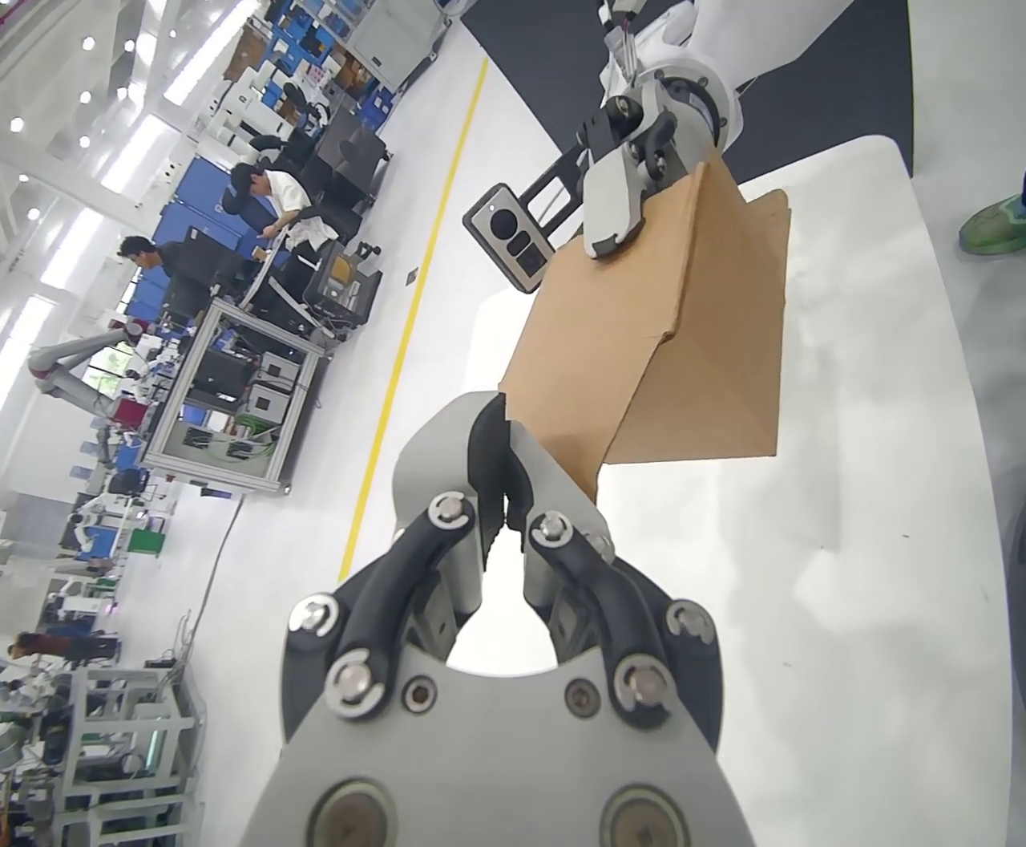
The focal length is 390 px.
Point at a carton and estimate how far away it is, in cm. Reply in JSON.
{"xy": [611, 336], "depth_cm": 13.1}
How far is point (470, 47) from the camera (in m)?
3.58
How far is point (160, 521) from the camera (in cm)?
516.6
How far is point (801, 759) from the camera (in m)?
0.25
